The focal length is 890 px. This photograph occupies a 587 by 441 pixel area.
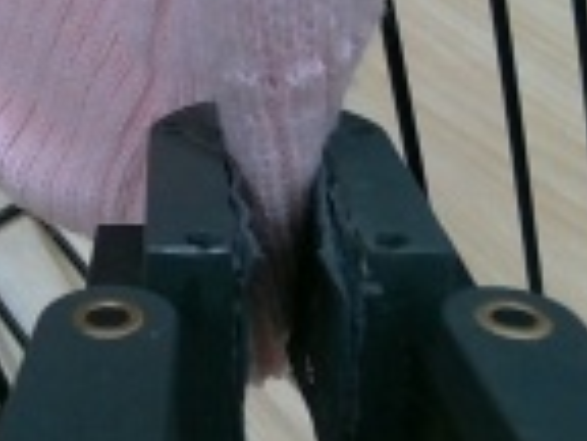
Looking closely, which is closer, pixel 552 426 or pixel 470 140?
pixel 552 426

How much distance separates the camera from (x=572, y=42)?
0.400m

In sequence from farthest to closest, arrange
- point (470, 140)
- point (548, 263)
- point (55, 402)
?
point (470, 140) > point (548, 263) > point (55, 402)

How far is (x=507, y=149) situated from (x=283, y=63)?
287mm

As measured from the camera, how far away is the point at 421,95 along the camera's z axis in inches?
14.63

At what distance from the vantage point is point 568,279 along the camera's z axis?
328 millimetres

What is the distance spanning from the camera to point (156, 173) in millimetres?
89

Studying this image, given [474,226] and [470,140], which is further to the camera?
[470,140]

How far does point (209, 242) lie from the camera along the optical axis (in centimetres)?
7.9

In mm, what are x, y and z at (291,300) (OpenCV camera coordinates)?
(-1, 8, 98)

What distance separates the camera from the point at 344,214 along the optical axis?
85mm

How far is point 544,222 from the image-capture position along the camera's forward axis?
1.120 feet

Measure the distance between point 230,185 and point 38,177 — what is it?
2.59 inches

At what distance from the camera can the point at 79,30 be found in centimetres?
13.4

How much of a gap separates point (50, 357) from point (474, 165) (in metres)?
0.303

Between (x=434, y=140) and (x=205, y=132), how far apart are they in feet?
0.877

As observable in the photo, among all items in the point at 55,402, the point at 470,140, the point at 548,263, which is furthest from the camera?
the point at 470,140

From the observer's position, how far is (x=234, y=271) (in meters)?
0.078

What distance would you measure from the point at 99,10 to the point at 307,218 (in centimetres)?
5.6

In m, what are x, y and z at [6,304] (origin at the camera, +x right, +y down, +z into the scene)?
(-0.096, 0.028, 0.292)

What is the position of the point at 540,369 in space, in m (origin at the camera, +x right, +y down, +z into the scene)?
(0.017, 0.010, 0.067)

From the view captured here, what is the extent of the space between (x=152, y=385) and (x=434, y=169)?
0.967 ft
